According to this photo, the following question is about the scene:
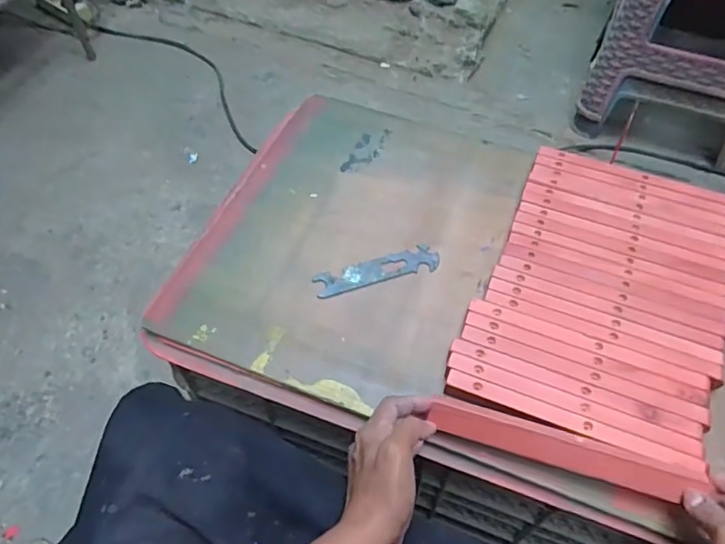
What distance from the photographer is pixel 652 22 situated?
99.0cm

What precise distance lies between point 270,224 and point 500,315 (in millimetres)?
273

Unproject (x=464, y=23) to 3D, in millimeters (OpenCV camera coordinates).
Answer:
(250, -604, 1336)

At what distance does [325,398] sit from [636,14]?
36.50 inches

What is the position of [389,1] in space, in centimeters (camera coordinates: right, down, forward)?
(7.0, -68.6, 139.4)

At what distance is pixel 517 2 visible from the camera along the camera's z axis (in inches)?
59.51

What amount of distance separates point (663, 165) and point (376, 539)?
1045 millimetres

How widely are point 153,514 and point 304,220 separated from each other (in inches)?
13.85

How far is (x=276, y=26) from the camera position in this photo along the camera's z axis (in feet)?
4.80

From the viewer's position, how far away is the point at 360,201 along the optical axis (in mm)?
656

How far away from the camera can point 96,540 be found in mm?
361

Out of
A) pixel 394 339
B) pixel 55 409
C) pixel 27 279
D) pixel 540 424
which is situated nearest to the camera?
pixel 540 424

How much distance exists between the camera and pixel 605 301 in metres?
0.54

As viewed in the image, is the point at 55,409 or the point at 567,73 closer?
the point at 55,409

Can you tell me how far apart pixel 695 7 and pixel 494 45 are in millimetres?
459

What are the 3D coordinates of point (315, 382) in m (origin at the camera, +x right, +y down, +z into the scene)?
(-0.045, 0.106, 0.527)

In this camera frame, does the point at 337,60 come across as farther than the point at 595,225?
Yes

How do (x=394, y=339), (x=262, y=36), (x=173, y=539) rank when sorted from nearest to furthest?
(x=173, y=539) < (x=394, y=339) < (x=262, y=36)

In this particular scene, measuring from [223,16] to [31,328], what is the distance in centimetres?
97.7

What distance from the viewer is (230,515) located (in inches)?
15.08

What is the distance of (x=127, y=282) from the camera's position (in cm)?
96.9

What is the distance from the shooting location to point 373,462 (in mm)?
384

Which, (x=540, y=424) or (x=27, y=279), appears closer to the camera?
(x=540, y=424)
